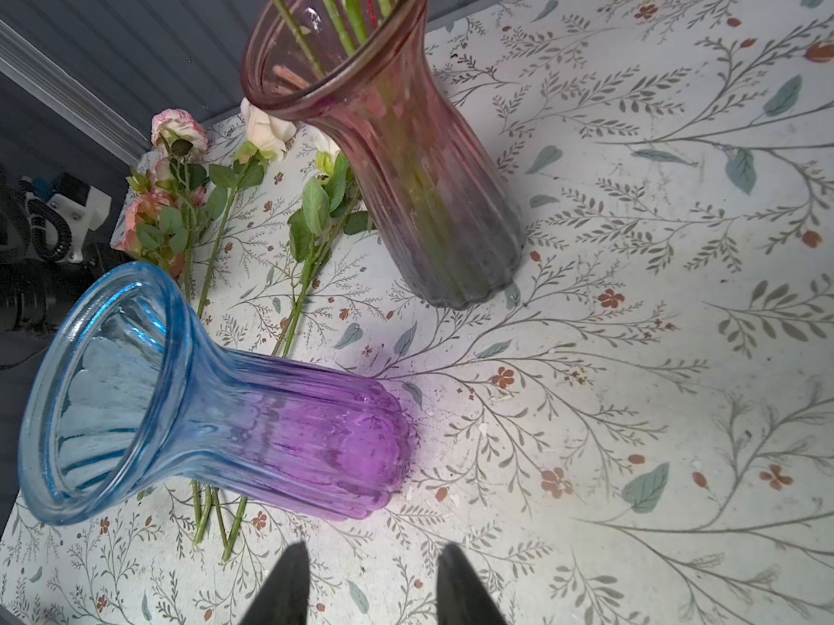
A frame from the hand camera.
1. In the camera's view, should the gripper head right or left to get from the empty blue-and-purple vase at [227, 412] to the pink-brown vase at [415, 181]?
right
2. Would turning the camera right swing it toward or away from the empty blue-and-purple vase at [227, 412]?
away from
